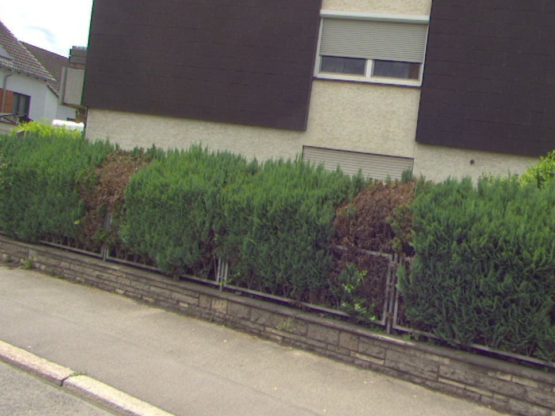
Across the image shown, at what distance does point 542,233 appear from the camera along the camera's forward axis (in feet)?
13.9

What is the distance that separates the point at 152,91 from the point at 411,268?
9521 millimetres

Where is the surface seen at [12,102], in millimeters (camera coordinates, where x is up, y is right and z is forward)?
(6100, -15670, 37059)

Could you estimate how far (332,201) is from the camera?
218 inches

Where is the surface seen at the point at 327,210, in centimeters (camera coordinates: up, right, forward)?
(-2, 49, 546)

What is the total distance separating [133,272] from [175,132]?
6.54 m

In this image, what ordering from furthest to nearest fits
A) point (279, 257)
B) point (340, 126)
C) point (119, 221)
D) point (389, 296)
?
point (340, 126)
point (119, 221)
point (279, 257)
point (389, 296)

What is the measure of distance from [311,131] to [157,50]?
397 centimetres

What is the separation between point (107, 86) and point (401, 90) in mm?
6702

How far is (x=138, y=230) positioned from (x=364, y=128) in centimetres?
596

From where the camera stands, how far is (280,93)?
12.1 metres

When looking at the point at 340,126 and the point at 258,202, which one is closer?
the point at 258,202

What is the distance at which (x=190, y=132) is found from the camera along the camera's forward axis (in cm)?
1299

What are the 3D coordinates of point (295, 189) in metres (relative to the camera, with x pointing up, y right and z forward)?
(0.18, 0.20, 5.80)

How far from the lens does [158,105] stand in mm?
13086

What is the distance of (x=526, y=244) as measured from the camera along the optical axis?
424 cm

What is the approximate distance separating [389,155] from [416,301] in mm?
6884

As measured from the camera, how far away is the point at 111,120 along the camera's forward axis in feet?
44.8

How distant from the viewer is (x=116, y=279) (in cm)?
721

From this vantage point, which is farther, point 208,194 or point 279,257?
point 208,194

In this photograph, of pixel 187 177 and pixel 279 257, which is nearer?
pixel 279 257

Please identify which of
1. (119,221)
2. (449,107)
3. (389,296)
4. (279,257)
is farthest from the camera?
(449,107)

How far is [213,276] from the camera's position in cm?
678
